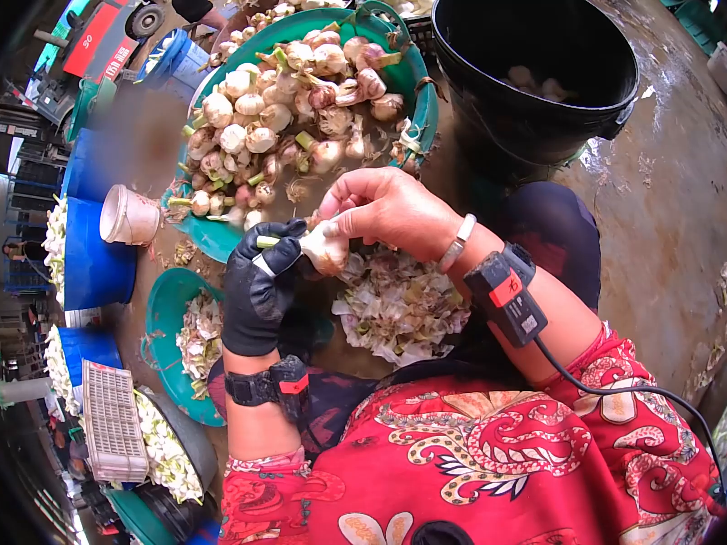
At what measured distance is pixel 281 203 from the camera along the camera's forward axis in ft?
1.595

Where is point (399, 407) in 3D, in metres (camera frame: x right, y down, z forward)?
(0.034, 0.134, 0.252)

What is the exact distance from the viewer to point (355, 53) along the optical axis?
37.8 centimetres

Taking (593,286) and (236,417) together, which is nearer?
(593,286)

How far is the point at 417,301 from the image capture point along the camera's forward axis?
2.029 feet

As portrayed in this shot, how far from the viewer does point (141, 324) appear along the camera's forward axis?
3.922 ft

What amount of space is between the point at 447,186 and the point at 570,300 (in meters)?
0.528

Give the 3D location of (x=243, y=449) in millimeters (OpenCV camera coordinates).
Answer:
(-135, 195, 242)

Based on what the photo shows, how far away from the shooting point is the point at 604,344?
0.554 ft

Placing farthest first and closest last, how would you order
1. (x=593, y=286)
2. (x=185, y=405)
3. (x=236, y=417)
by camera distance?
(x=185, y=405) > (x=236, y=417) > (x=593, y=286)

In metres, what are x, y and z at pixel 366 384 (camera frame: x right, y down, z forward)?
(0.003, 0.188, 0.444)

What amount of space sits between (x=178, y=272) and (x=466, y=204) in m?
0.964

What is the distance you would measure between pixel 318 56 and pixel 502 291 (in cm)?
44.4

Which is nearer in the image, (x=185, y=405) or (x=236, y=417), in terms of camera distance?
(x=236, y=417)

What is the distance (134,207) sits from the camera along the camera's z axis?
92.7 cm

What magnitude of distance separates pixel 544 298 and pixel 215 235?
0.527m

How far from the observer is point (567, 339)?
0.611ft

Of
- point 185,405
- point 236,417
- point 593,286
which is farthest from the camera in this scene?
point 185,405

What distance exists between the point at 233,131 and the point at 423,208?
1.291ft

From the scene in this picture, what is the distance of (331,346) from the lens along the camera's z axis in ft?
2.567

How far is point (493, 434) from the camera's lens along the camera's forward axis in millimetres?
164

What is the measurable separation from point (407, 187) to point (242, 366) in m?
0.233
